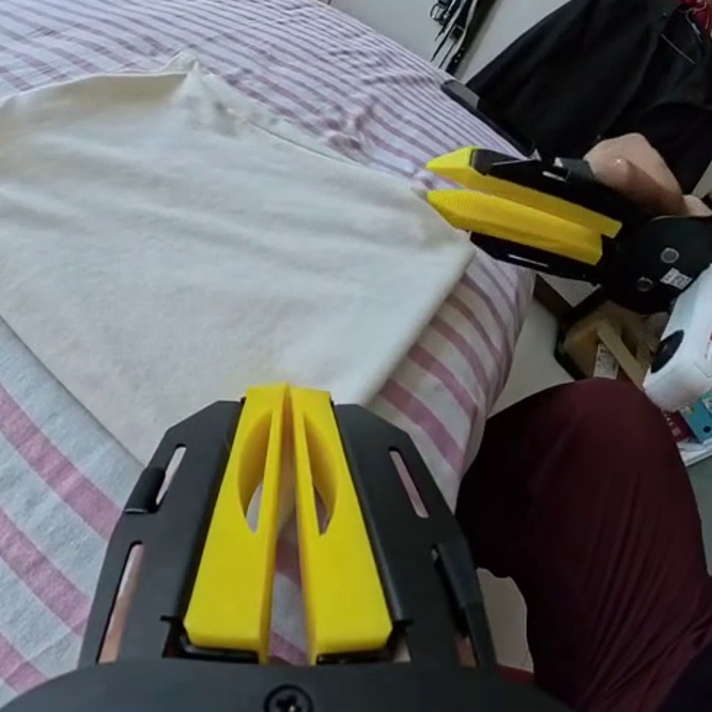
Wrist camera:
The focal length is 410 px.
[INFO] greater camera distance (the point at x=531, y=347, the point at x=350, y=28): The point at x=531, y=347
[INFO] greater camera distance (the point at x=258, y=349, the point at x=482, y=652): The point at x=258, y=349
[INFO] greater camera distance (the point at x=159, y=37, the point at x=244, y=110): The point at x=159, y=37
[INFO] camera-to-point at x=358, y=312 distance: 31 cm
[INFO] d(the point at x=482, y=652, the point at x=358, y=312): 26 cm
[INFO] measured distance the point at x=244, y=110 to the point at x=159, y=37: 34 cm
